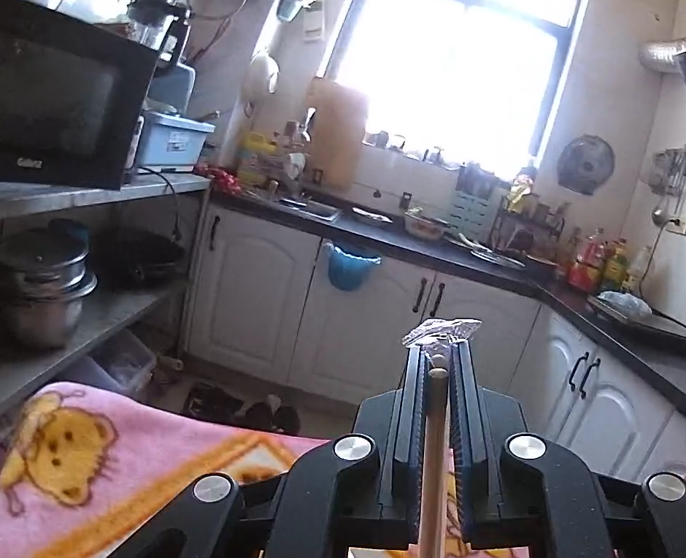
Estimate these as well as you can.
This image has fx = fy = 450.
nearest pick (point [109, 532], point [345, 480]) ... point [345, 480]
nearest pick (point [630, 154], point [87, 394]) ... point [87, 394]
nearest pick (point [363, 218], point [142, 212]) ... point [142, 212]
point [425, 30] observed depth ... 1.9 metres
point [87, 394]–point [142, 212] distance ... 1.2 metres
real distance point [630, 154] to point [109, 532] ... 2.4 metres
